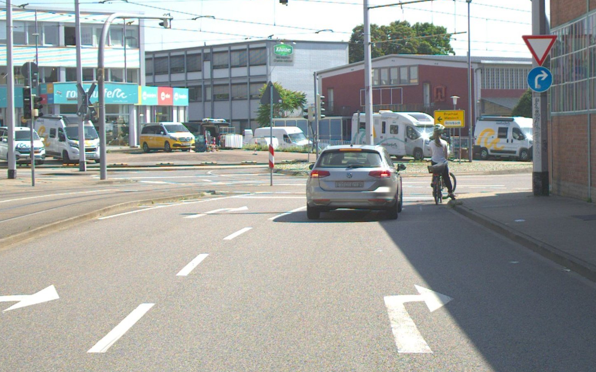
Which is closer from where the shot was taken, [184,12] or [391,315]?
[391,315]

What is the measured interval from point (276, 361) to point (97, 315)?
2929 millimetres

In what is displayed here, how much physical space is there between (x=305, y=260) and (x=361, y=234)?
517 cm

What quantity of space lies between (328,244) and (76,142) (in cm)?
5796

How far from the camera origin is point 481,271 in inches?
658

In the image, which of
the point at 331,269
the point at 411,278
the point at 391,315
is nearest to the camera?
the point at 391,315

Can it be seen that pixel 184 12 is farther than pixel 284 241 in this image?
Yes

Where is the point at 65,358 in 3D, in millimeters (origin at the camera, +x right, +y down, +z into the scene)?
(-1658, 1218, 10086)

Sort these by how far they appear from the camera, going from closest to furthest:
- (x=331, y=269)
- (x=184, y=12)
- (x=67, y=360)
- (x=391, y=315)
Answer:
(x=67, y=360) < (x=391, y=315) < (x=331, y=269) < (x=184, y=12)

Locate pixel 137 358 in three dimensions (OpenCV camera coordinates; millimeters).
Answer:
(-1128, 1210, 9991)

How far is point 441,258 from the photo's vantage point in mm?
18610

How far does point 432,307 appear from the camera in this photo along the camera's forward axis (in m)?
13.1

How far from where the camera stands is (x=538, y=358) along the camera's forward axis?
1001 centimetres

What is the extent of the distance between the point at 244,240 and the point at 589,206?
9.01 meters

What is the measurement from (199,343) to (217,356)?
0.76 m

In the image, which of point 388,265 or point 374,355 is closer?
point 374,355

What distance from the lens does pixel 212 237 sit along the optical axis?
22.5 meters

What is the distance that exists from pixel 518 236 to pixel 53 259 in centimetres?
792

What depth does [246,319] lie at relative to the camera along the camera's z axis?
40.0 feet

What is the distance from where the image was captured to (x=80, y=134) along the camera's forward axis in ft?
253

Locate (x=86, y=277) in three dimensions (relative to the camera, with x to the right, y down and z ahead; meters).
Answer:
(-2.37, 1.02, 15.88)

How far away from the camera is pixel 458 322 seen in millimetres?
11987

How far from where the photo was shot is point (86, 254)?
19.1m
